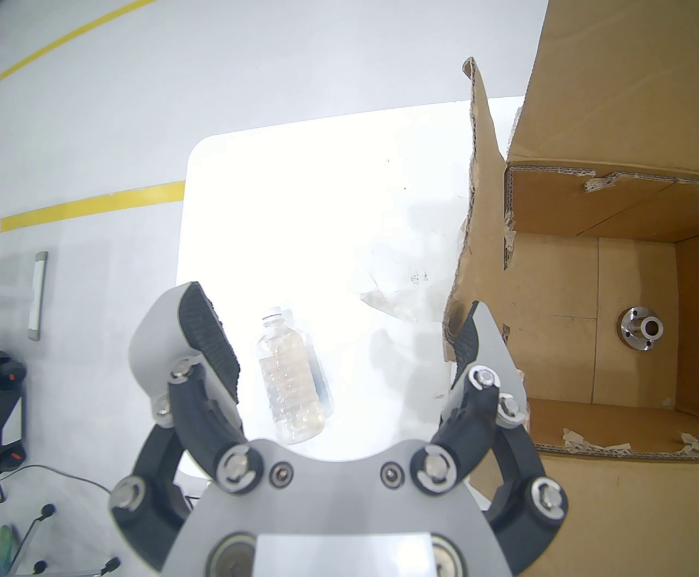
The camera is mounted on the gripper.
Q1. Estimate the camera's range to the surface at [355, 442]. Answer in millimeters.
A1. about 366 mm

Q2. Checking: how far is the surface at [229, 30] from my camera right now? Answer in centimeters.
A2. about 127.1 cm

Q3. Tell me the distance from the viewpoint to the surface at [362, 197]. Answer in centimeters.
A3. about 40.9 cm

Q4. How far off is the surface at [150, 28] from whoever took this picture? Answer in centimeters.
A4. about 138.7 cm

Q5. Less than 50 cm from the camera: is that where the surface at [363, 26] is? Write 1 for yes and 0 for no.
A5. 0

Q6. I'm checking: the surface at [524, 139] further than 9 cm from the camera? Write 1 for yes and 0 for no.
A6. 1

